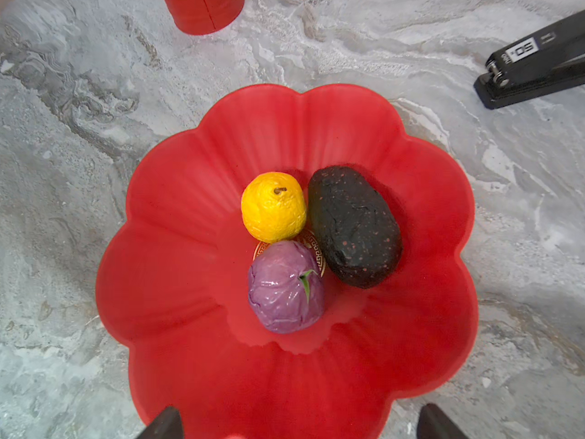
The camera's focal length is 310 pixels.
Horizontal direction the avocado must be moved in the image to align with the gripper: left.
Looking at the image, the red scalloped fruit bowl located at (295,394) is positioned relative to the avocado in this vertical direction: down.
